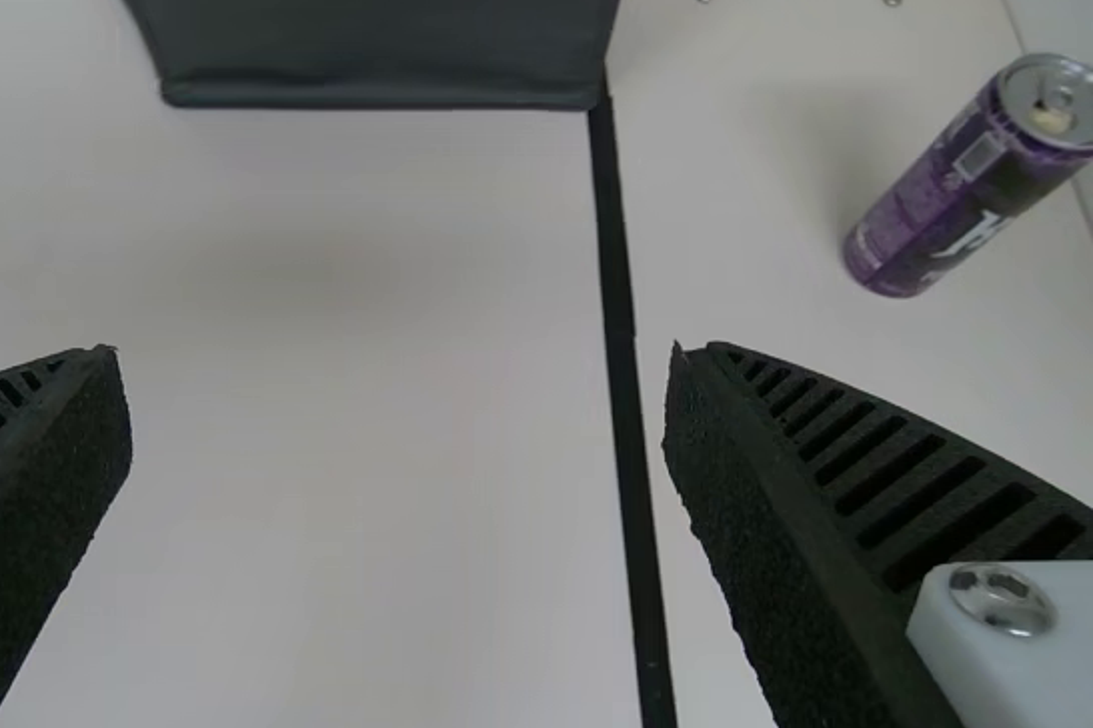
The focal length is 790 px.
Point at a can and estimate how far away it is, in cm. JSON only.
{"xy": [1019, 139], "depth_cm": 34.9}
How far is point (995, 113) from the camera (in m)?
0.35
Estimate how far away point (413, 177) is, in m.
0.51
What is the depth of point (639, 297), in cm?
47.6
